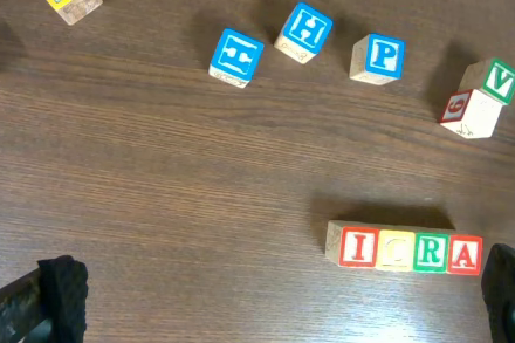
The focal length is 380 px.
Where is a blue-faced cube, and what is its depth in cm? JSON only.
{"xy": [234, 62], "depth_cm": 26.8}
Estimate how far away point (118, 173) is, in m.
0.278
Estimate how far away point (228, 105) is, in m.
0.297
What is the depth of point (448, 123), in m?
0.322
